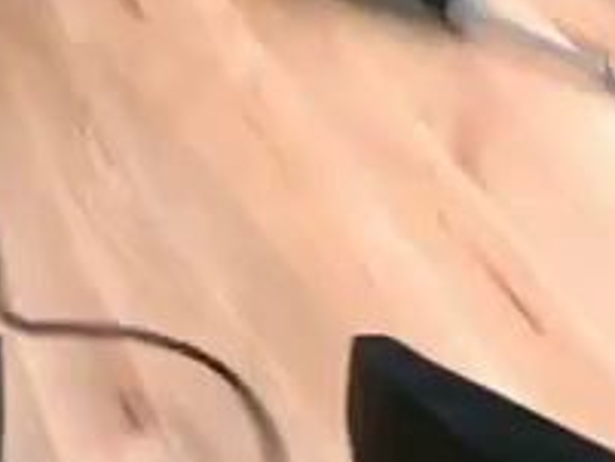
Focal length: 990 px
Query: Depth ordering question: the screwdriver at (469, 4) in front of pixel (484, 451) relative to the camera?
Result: nope
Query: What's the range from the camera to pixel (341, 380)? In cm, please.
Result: 41.2 centimeters
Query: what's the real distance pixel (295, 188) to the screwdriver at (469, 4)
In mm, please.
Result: 132 millimeters
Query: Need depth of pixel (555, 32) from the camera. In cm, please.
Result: 52.5 centimeters
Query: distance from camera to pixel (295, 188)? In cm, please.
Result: 47.0 centimeters
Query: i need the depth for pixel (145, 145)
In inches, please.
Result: 19.2 inches
